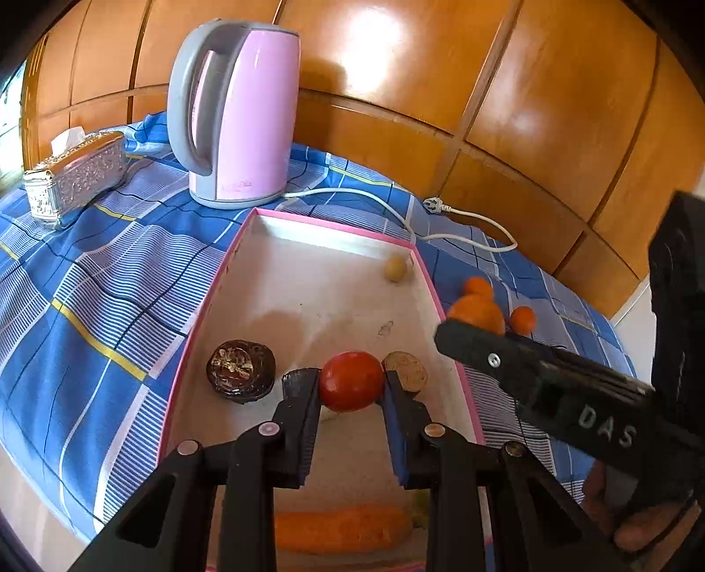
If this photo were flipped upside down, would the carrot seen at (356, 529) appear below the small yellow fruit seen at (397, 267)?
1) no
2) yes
1
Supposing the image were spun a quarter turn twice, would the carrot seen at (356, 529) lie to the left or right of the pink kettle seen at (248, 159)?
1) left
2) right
1
